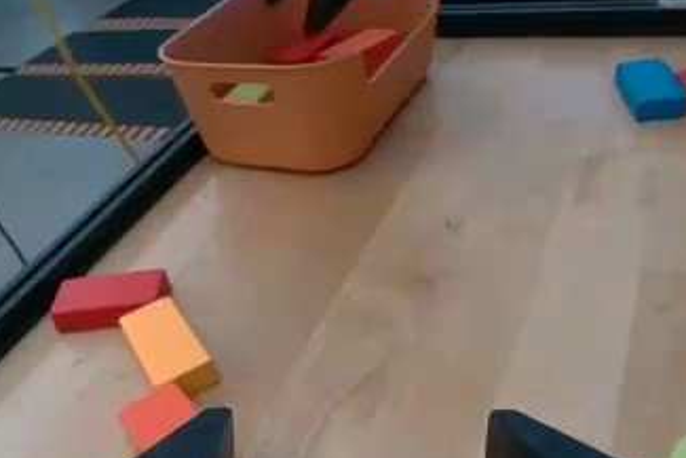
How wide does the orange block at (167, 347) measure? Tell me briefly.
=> roughly 2.9 centimetres
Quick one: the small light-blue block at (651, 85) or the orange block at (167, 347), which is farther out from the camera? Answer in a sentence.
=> That's the small light-blue block.
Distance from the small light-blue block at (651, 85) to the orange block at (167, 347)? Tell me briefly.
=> About 34.4 centimetres.
